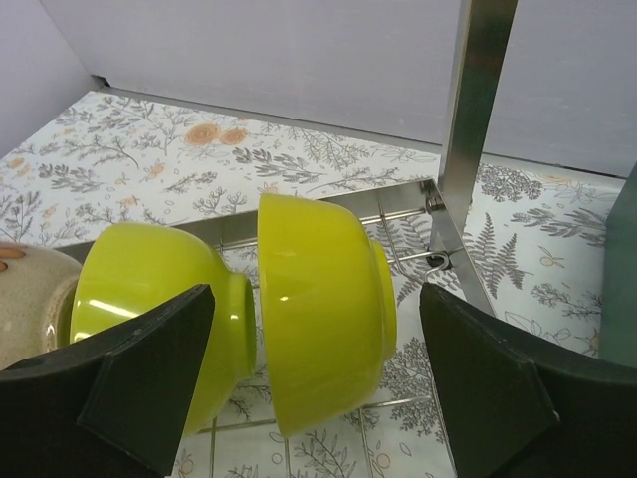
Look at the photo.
How much do the fingers need to go left or right to get in line with the beige flowered bowl at column 38, row 276, in cm?

Left: 12.4 cm.

How far in the gripper's pointing direction does the beige flowered bowl at column 38, row 276 lie beyond the fingertips, in cm?

Approximately 1.8 cm.

I need the distance from the fingertips to the lime green bowl at column 328, row 306. In cm, please.

Approximately 1.0 cm.

